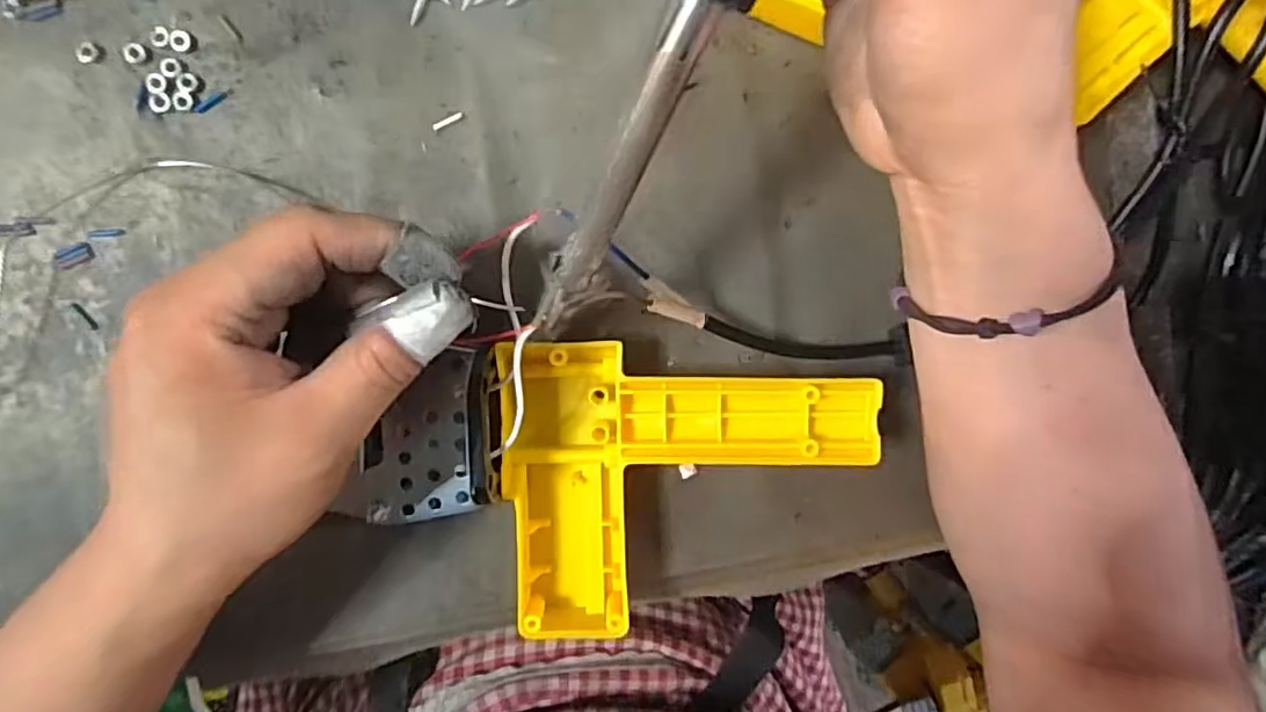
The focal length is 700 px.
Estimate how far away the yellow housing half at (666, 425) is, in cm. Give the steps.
Opposite edges: (501, 463), (877, 463)
True size ≈ 14.9 cm
Size in pixels = 877 − 501 = 376 px
Depth = focal length × true size / size in pixels = 700 × 14.9 / 376 = 27.7 cm
